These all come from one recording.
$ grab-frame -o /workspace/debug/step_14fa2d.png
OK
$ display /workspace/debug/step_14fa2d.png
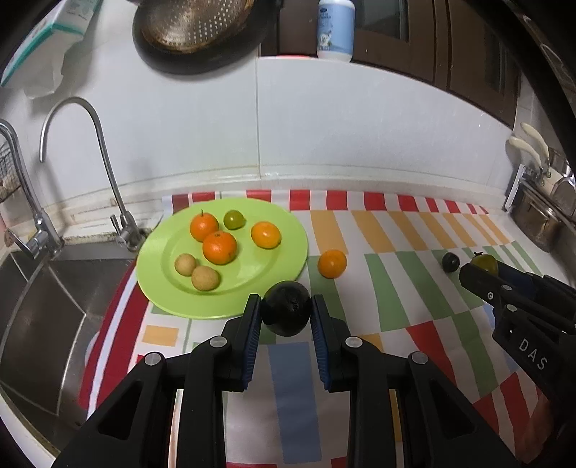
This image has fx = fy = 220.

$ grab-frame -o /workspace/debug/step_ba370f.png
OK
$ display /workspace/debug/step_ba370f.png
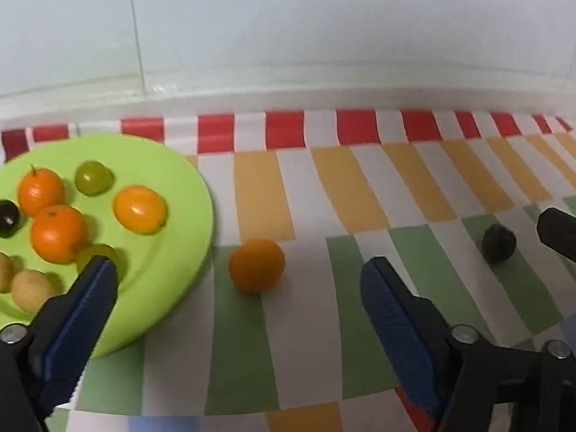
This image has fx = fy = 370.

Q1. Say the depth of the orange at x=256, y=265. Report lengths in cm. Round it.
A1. 20

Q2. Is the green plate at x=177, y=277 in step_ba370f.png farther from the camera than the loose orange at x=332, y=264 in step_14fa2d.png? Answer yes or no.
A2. no

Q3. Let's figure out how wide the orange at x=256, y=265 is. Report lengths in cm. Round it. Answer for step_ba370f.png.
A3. 3

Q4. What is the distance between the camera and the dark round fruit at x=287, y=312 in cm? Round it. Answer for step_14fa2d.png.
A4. 10

